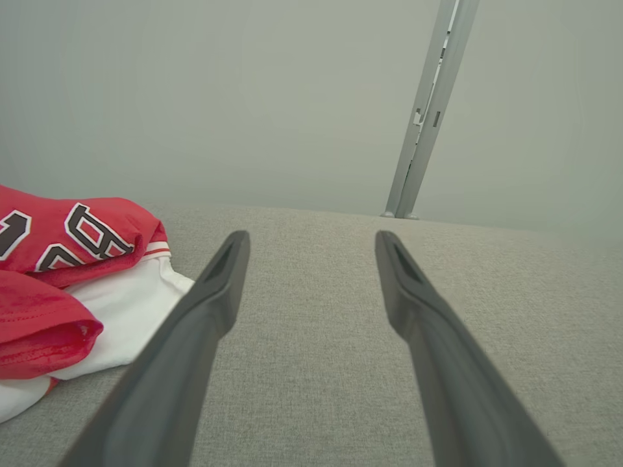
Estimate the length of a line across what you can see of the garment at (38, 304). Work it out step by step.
True span ≈ 14.2 cm
Opposite edges: (38, 196), (38, 400)
Apparent span = 400 - 196 = 204 px
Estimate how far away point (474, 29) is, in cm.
62.4
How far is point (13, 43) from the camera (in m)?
0.596
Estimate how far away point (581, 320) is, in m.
0.323
